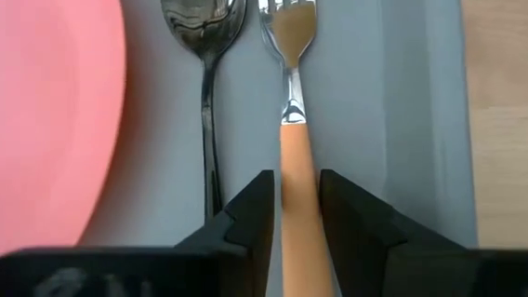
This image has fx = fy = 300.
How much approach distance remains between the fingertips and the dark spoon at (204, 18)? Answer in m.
0.041
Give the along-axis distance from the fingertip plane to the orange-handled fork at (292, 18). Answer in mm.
34
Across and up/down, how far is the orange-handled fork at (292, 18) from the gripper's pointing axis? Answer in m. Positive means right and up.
[-0.002, 0.055]
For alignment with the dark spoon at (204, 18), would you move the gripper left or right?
left
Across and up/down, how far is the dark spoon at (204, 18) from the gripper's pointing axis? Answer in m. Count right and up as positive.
[-0.040, 0.055]
